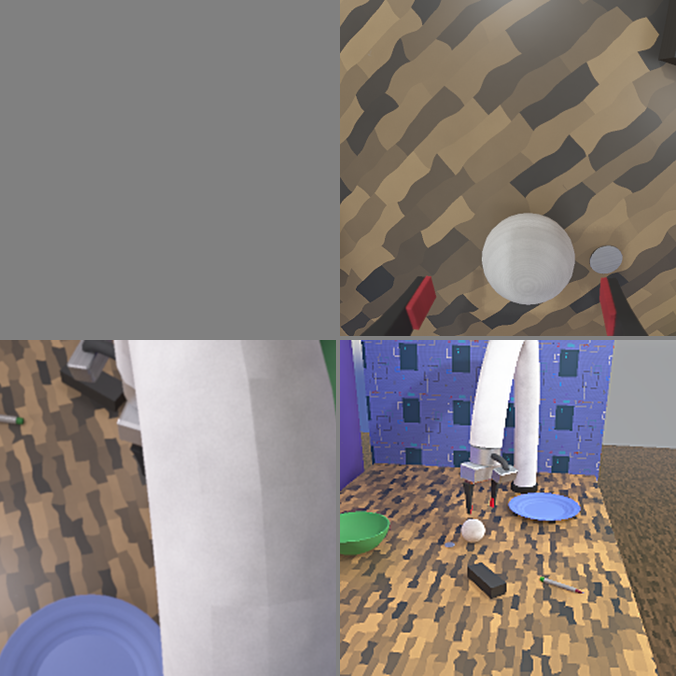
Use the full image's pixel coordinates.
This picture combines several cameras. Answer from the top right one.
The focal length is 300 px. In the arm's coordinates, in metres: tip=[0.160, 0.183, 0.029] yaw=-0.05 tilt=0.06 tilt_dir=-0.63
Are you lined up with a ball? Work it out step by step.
Ball: pixel (528, 259)
Where the gripper would land: (519, 238)
Offset right in the image ≈ 0.004 m
Offset up in the image ≈ -0.009 m
Image right, in the arm's axes = (cos(yaw), sin(yaw)) = (cos(-0.05), sin(-0.05)) = (0.999, -0.050)
Image up, in the arm's axes = (-sin(yaw), cos(yaw)) = (0.050, 0.999)
Move = offset right · image right + offset up · image up = 0.004 · (0.999, -0.050) + (-0.009) · (0.050, 0.999) = (0.004, -0.009) m
New position = tip + move = (0.160, 0.183) + (0.004, -0.009) = (0.164, 0.174) m
Length of the move = √(0.004² + (-0.009)²) = 0.010 m
Lined up (within 0.02 m)? 0.010 < 0.02, so yes
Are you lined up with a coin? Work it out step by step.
Coin: pixel (605, 259)
Where the gripper would land: (519, 238)
Offset right in the image ≈ 0.057 m
Offset up in the image ≈ -0.045 m
Image right, in the arm's axes = (cos(yaw), sin(yaw)) = (cos(-0.05), sin(-0.05)) = (0.999, -0.050)
Image up, in the arm's axes = (-sin(yaw), cos(yaw)) = (0.050, 0.999)
Move = offset right · image right + offset up · image up = 0.057 · (0.999, -0.050) + (-0.045) · (0.050, 0.999) = (0.055, -0.048) m
New position = tip + move = (0.160, 0.183) + (0.055, -0.048) = (0.215, 0.135) m
Length of the move = √(0.055² + (-0.048)²) = 0.073 m
Lined up (within 0.02 m)? 0.073 ≥ 0.02, so no
